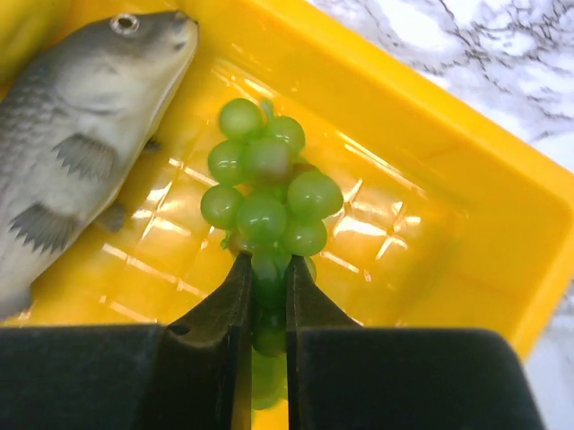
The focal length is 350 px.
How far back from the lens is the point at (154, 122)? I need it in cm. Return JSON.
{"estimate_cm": 14.7}
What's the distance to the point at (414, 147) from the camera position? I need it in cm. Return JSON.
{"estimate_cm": 15.7}
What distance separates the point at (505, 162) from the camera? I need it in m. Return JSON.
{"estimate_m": 0.129}
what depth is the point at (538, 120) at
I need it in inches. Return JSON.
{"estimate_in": 7.7}
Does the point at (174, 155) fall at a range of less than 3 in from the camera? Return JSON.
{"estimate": false}
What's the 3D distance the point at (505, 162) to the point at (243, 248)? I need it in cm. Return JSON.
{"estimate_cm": 10.4}
